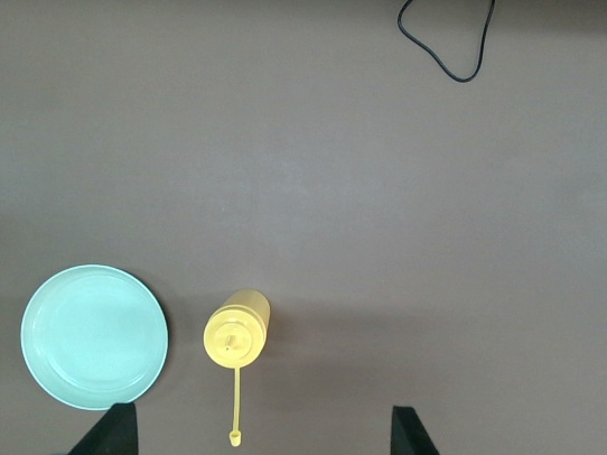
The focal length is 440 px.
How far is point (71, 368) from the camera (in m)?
0.597
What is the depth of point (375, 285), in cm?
60.1
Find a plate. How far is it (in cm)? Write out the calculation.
Position in the image: (94, 328)
Edges: (21, 337), (167, 337)
Span in the image = 167 − 21 = 146 px
Actual span ≈ 19.6 cm
Distance from the camera = focal length × actual span / span in the image = 440 × 19.6 / 146 = 59.1 cm
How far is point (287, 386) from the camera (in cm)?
60.7
